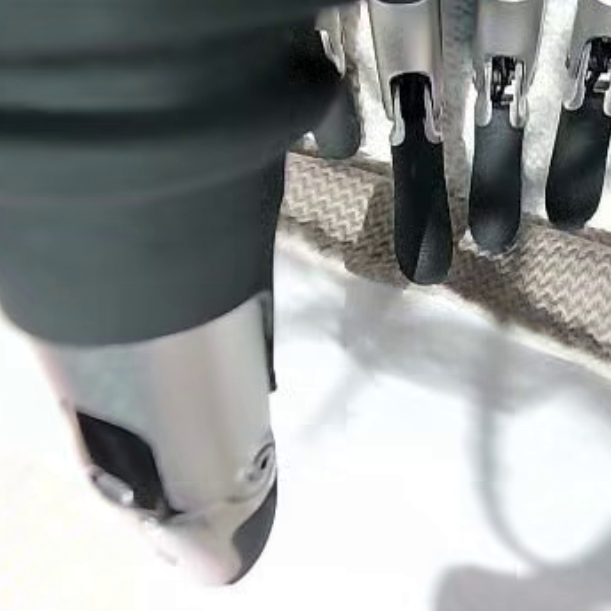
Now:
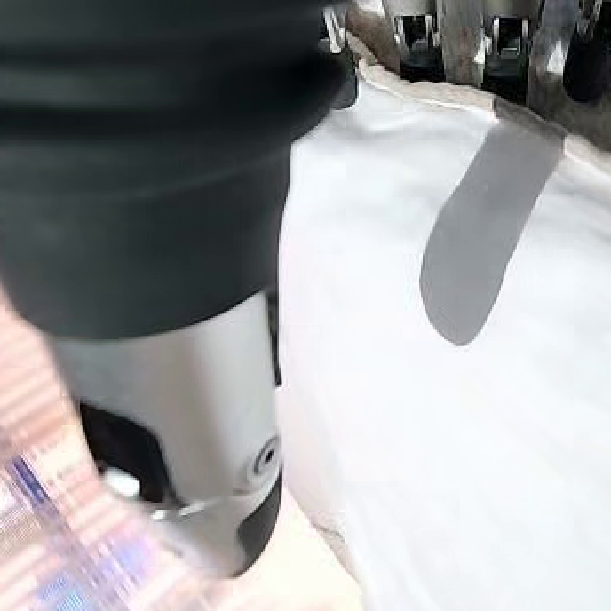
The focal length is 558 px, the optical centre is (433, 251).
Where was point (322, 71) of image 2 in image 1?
on the gripper
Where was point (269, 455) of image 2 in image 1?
on the gripper
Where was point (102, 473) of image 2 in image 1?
on the gripper
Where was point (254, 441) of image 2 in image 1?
on the gripper
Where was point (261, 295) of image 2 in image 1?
on the gripper
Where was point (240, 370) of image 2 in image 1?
on the gripper
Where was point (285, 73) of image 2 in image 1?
on the gripper
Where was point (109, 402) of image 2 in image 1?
on the gripper
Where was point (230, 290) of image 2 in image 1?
on the gripper
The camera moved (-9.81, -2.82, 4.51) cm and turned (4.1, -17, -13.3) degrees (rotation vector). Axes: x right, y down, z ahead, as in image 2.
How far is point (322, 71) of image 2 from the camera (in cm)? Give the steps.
In image 1: it moves with the camera, so can't triangulate
Depth by eye ~ 6.2 cm
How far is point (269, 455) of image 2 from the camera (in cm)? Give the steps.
In image 1: it moves with the camera, so can't triangulate
Depth by eye ~ 8.4 cm
